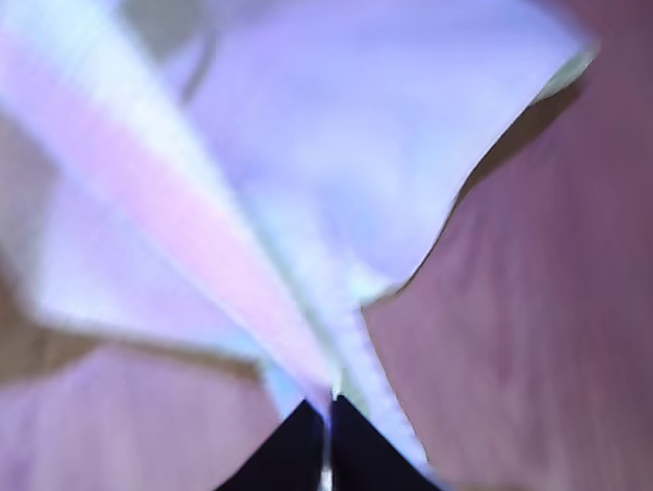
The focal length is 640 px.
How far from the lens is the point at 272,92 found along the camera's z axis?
25.7 centimetres

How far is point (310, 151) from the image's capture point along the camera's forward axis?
9.77 inches

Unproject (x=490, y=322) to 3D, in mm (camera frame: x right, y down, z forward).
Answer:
(65, 31, 253)

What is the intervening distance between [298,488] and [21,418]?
16.9cm

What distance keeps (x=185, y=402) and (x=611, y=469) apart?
0.537 ft

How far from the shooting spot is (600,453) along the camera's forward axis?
244 millimetres

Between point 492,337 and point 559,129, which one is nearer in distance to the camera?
point 492,337

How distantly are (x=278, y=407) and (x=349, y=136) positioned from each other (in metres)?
0.107

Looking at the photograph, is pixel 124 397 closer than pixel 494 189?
Yes

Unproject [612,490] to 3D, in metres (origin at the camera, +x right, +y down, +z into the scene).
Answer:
(0.109, 0.093, 0.241)

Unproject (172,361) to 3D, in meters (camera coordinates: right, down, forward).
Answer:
(-0.057, 0.043, 0.233)

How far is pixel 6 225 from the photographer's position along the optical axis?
0.763 ft

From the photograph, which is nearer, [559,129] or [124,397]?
[124,397]

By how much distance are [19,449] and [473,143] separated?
202 mm

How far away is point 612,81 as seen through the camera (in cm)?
29.4

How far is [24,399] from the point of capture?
223 mm

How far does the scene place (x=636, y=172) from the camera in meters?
0.281

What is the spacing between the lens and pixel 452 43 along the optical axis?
271mm

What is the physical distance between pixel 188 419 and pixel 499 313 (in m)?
0.128

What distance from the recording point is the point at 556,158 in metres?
0.278

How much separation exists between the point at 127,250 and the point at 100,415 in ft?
0.197
